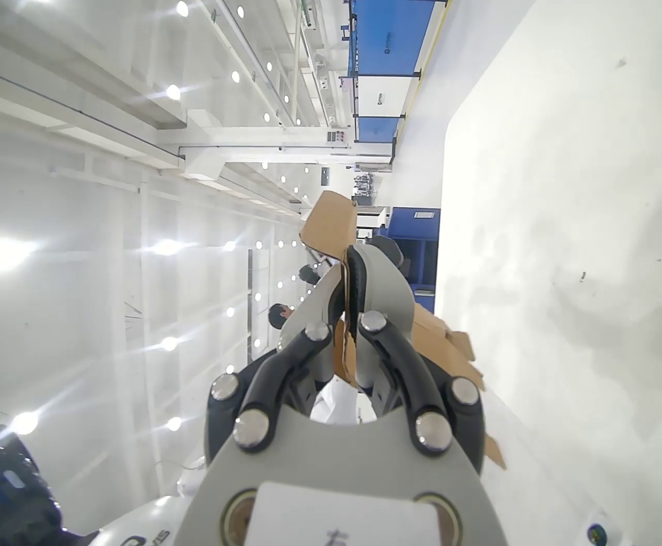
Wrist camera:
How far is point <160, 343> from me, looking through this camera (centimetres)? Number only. 355.6
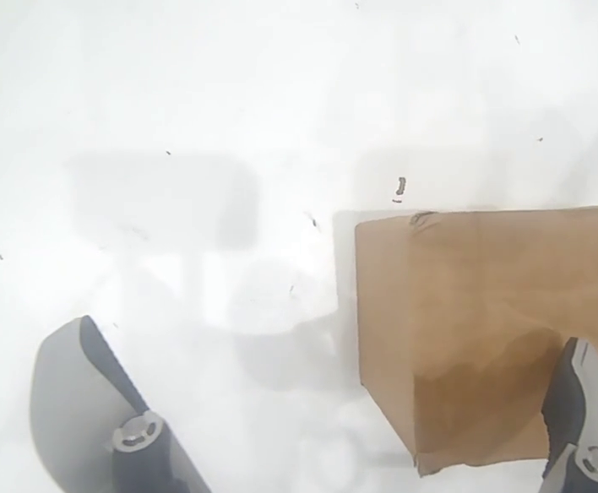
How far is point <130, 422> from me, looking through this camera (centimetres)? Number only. 8.0
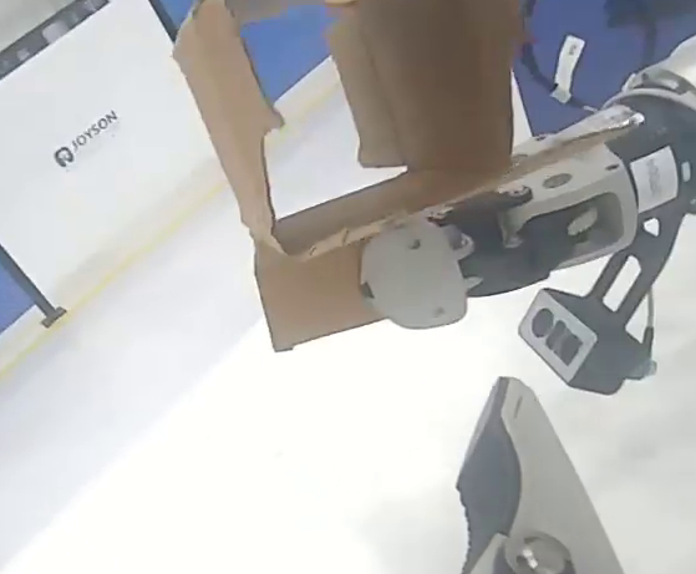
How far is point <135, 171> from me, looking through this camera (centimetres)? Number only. 329.1
